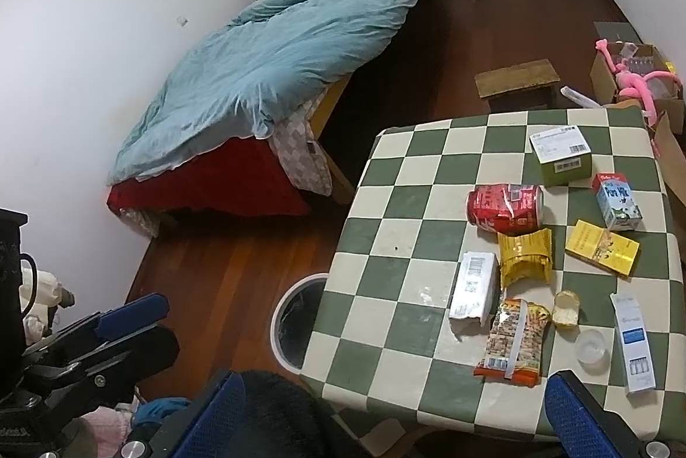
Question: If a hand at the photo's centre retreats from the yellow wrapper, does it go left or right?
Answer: left

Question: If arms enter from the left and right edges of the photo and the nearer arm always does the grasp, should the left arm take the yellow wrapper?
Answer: no

